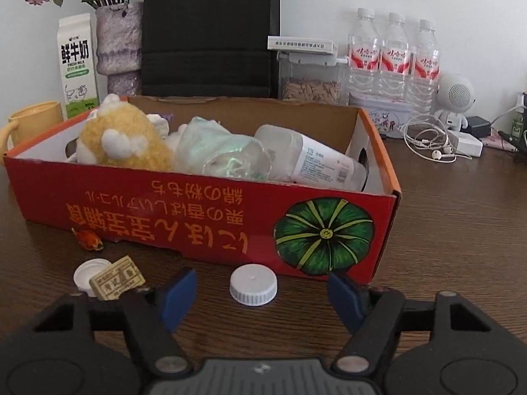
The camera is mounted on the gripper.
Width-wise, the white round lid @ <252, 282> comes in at 1.1 in.
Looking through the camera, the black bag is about 18.1 in away.
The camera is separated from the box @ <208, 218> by 7.4 in.
